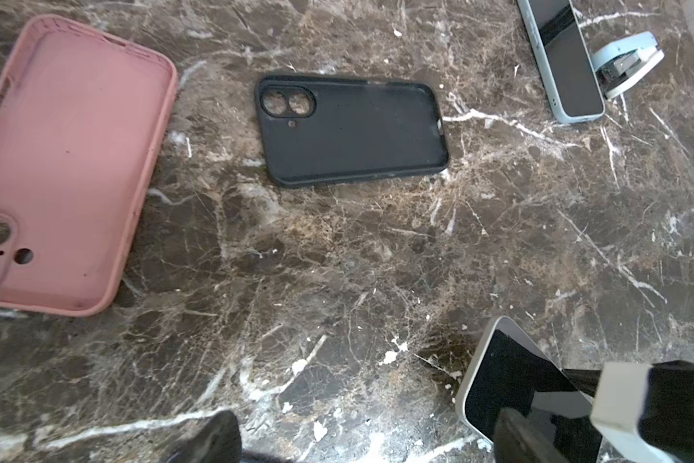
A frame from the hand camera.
**Question:** If the robot picked up the pink case @ (54, 170), would it need to carry it left or right to reach the black phone case @ (367, 132)?
**Answer:** Right

**Question:** up or down in the image to move the gripper toward the black phone case @ (367, 132)?
**Answer:** Up

**Question:** If the gripper were moved 15 centimeters forward, would its fingertips stop short of the pink case @ (54, 170)?
**Answer:** No

**Question:** Is a 10 centimeters forward movement of the gripper going to undershoot the black phone case @ (367, 132) with the fingertips?
**Answer:** Yes

